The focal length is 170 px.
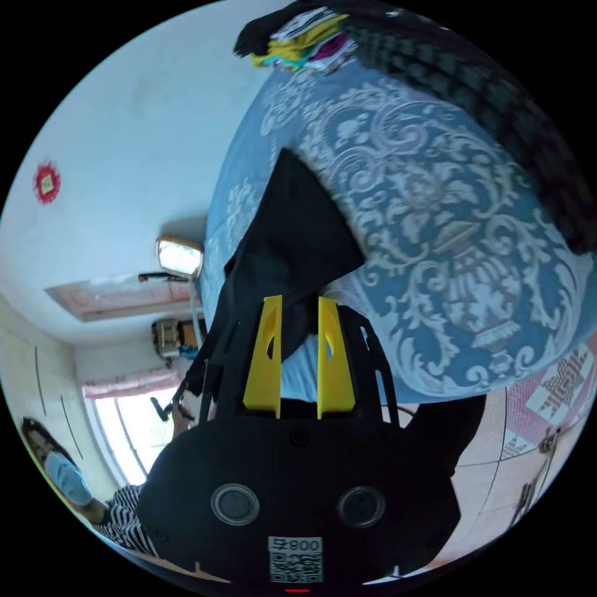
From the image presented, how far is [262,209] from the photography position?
0.346 m

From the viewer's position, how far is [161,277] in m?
1.231

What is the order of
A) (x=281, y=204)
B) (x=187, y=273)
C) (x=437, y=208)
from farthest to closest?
1. (x=187, y=273)
2. (x=281, y=204)
3. (x=437, y=208)

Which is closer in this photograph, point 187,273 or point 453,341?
point 453,341

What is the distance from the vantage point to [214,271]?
820 millimetres

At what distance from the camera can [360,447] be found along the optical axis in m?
0.041

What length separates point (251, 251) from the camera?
0.371 metres

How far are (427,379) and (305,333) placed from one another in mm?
177

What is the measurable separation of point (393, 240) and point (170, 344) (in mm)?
2739

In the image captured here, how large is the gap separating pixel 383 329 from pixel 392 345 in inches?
0.75

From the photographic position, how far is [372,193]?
158 millimetres

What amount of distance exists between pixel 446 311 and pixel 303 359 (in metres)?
0.218

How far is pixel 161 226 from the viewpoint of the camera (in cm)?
81.6

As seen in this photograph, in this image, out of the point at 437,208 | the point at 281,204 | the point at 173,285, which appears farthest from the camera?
the point at 173,285

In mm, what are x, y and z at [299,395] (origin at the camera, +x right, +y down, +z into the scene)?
(-3, 175, 305)

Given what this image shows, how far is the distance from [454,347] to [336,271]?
149mm

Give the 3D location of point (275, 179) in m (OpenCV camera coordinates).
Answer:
(-0.052, -0.248, 0.298)

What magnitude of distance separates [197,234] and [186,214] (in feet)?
0.615

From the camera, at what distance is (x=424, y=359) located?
0.132 meters

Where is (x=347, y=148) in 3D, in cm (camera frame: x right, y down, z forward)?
(6.0, -19.8, 16.8)

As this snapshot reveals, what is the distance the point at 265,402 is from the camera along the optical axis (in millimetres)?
59

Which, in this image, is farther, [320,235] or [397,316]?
[320,235]
